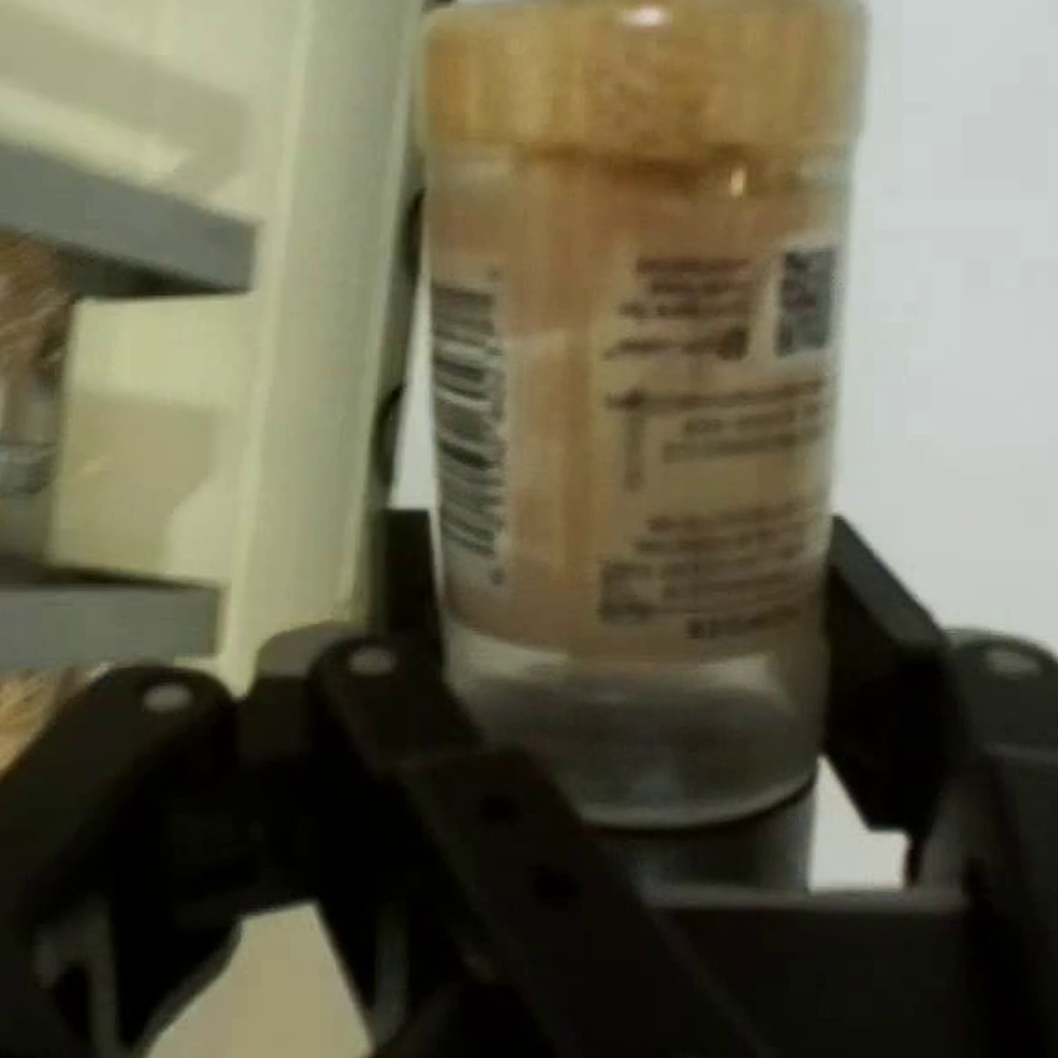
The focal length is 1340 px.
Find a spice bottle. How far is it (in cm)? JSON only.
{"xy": [650, 376], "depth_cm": 12.5}
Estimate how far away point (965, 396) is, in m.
0.49
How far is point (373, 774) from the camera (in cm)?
10.3
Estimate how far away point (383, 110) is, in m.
0.67
